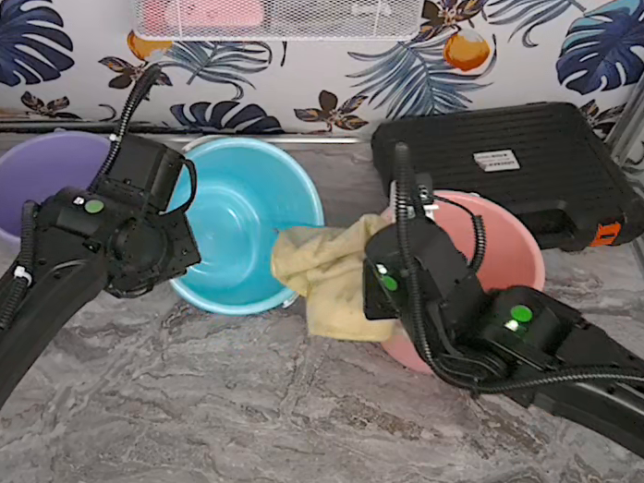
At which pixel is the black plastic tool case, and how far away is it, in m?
(550, 158), 1.119 m
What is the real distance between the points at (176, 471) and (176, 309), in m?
0.238
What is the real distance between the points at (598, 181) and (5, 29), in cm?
97.3
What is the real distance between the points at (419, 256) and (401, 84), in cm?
70.4
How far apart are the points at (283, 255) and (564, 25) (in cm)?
63.9
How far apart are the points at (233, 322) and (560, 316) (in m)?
0.548
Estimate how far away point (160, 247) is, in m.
0.717
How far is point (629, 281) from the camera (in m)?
1.066
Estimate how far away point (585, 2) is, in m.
1.053
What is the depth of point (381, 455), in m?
0.889
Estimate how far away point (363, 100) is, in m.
1.213
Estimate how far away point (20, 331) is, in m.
0.499
